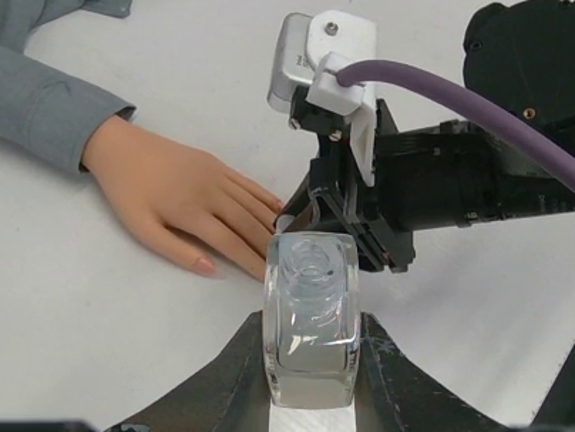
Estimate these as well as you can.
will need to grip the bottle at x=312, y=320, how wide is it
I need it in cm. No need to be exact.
Close to 2 centimeters.

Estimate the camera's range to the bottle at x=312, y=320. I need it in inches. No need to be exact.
It's about 5 inches away.

